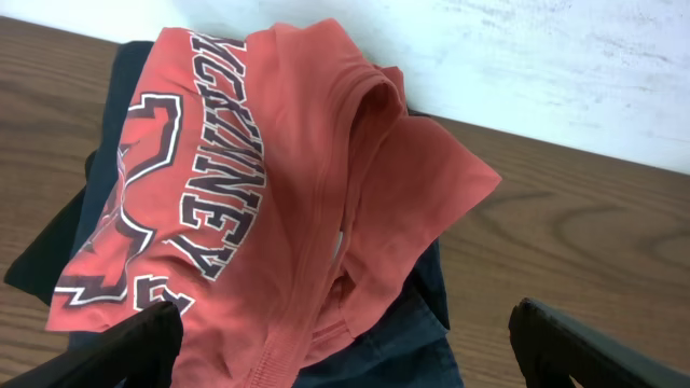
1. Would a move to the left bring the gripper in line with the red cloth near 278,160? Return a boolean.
true
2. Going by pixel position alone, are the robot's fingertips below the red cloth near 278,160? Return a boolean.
True.
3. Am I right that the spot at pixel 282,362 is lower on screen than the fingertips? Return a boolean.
True.
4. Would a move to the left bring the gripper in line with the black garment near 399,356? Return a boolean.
false
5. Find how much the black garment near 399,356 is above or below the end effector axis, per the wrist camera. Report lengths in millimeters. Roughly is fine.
Viewed through the wrist-mounted camera, the black garment near 399,356 is displaced vertically from the gripper's boresight by 109 mm down.
